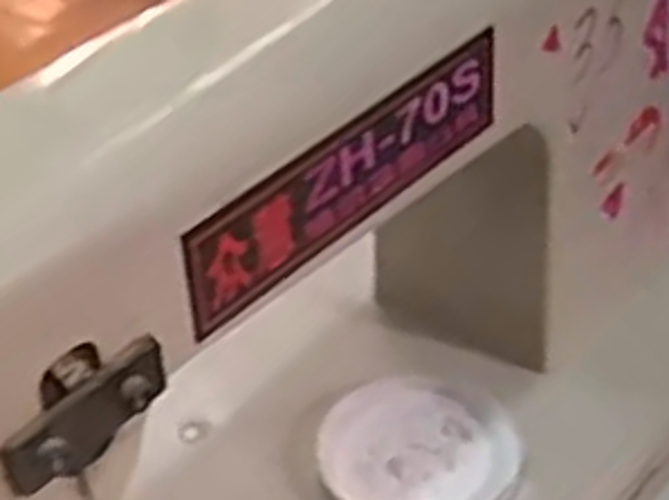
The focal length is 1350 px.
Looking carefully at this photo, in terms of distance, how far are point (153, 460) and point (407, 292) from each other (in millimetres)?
159

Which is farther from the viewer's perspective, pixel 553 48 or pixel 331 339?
pixel 331 339

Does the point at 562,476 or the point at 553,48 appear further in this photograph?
the point at 562,476

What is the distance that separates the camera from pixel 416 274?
690 millimetres

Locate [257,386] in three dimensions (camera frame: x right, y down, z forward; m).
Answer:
(-0.038, 0.066, 0.655)

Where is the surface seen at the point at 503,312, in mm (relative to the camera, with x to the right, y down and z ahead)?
(83, 31, 671)

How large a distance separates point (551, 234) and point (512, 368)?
0.08m

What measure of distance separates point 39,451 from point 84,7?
811 mm

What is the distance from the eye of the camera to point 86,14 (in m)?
1.15

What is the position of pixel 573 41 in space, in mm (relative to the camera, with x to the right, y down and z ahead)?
(99, -87, 565)

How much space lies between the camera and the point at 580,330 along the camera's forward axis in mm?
646

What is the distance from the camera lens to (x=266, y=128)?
43.1cm

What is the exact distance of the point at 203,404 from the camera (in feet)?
2.12

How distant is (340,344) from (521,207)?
0.12m

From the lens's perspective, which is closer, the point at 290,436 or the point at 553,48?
the point at 553,48

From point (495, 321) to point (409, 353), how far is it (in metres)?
0.05

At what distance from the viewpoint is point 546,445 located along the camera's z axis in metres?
0.64

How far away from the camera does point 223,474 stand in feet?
2.02

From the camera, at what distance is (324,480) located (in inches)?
24.02

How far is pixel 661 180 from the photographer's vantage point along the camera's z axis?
70.0 centimetres

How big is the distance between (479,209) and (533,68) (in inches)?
3.77
